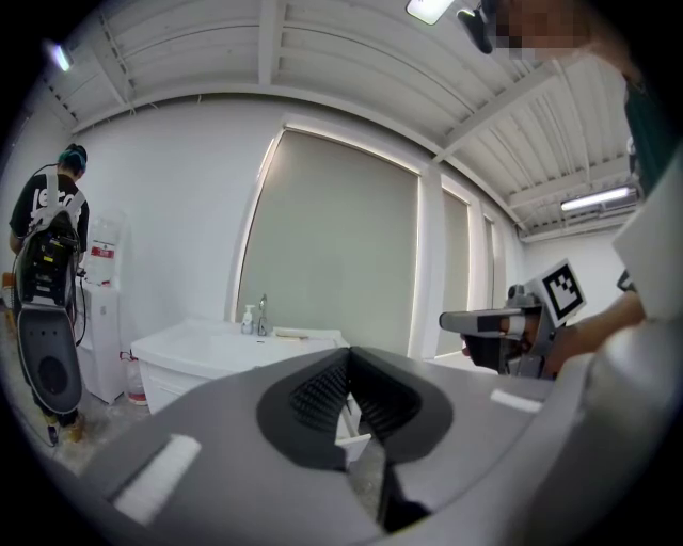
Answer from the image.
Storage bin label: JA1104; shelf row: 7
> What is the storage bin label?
JA1104
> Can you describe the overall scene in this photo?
A gripper with dark ribbed jaws points into a bright white room with tall shaded windows and a white sink against the wall. On the left, someone wearing a dark shirt and a bulky backpack rig stands facing away. On the right, another person's arm is near a handheld device with a black-and-white square marker on it.
> Could you estimate how far the cabinet at (204, 356) is from the camera (feet)? A rough figure will do. Leave out the unit.
2
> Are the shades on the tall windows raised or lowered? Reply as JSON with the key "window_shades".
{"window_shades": "lowered"}
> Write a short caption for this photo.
Gripper view of a white room with a sink
